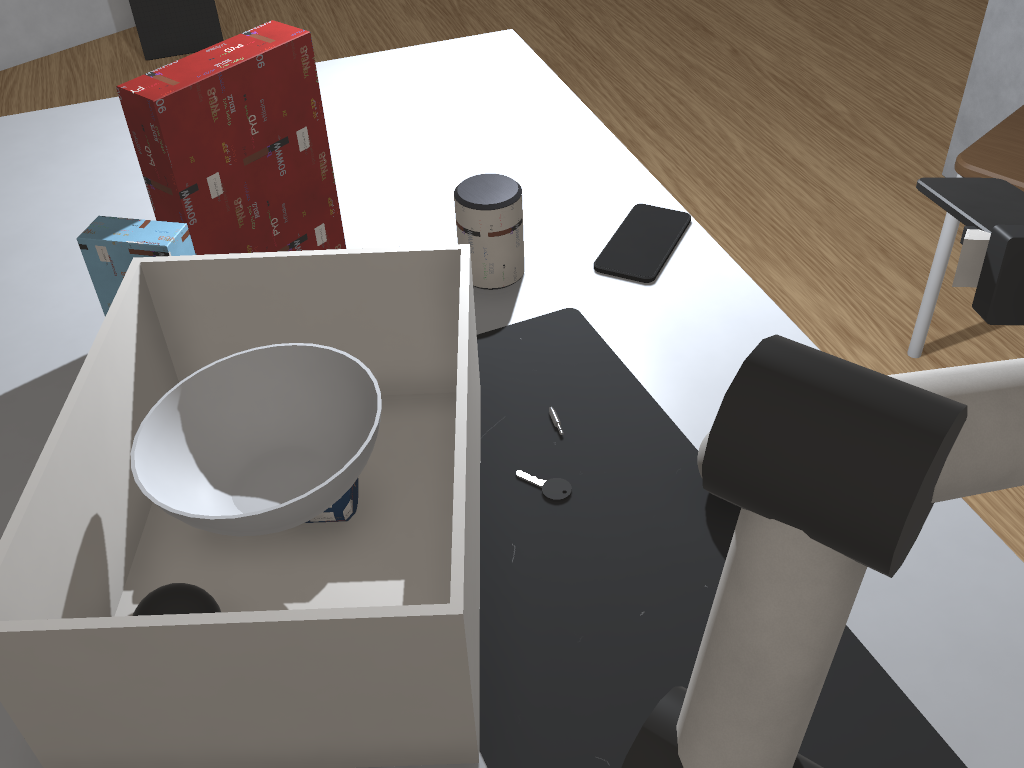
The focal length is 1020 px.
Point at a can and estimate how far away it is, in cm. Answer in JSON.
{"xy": [491, 228], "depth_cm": 108.6}
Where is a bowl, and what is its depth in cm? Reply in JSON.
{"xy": [259, 439], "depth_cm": 85.8}
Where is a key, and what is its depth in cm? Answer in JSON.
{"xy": [549, 486], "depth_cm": 90.4}
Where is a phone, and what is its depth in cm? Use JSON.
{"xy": [976, 200], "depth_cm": 76.3}
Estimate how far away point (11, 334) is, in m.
1.110
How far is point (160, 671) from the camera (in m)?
0.630
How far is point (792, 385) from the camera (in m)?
0.396
